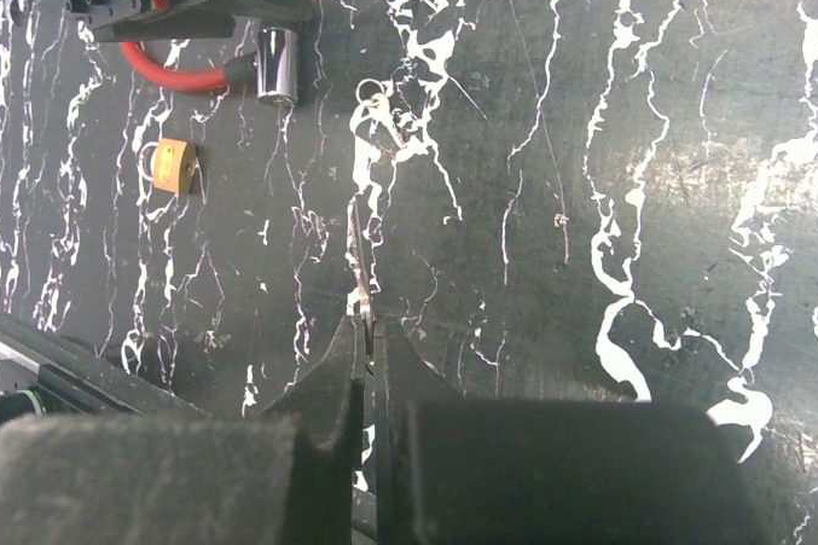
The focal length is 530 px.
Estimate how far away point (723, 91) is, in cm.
20.2
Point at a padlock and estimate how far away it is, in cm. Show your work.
Location: (174, 158)
Edge pixels: (168, 189), (178, 141)
Size in the image = sqrt((178 - 168)**2 + (189 - 141)**2) = 49 px
Physical size ~ 3.5 cm
Distance from the camera = focal length * physical size / size in the image = 530 * 3.5 / 49 = 37.9 cm
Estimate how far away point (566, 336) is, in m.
0.23
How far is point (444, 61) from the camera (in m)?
0.27
